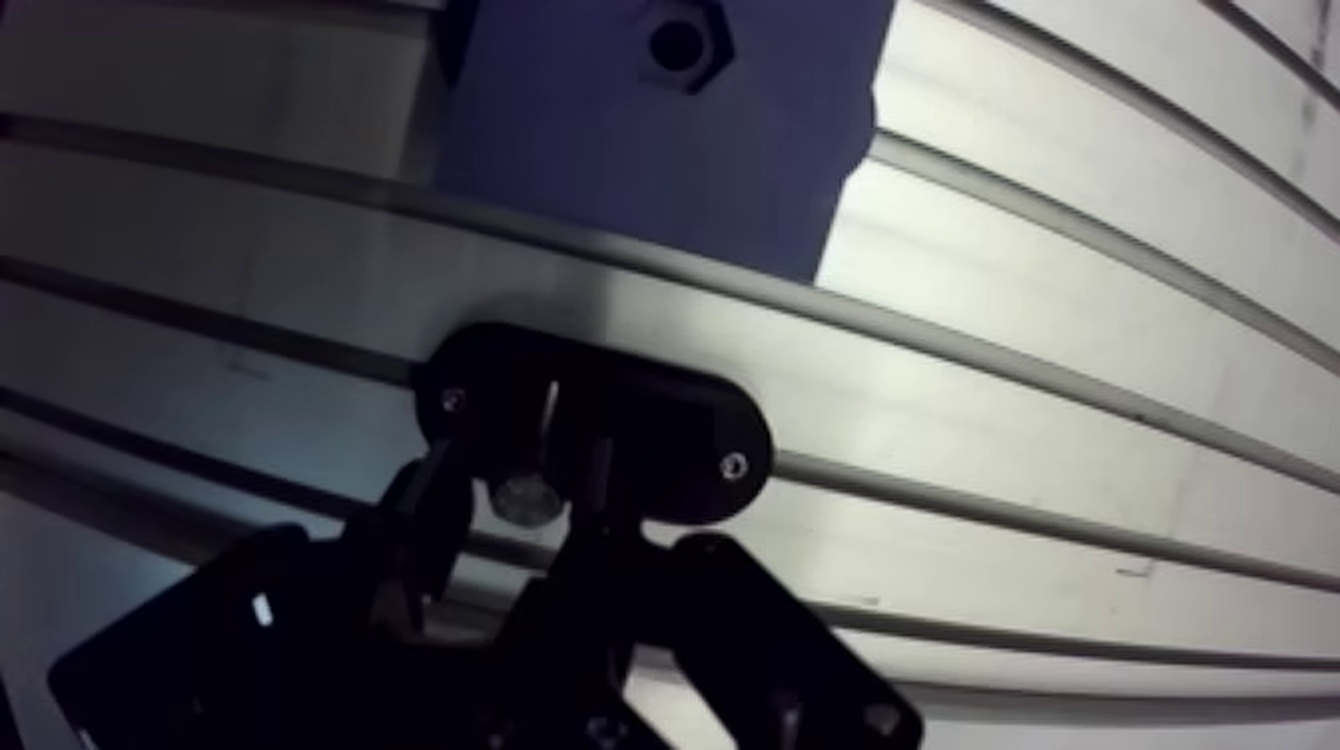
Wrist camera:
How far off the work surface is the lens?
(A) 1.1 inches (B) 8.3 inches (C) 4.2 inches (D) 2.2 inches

B

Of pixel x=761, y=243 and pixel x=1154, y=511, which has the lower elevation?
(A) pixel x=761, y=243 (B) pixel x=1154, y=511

B

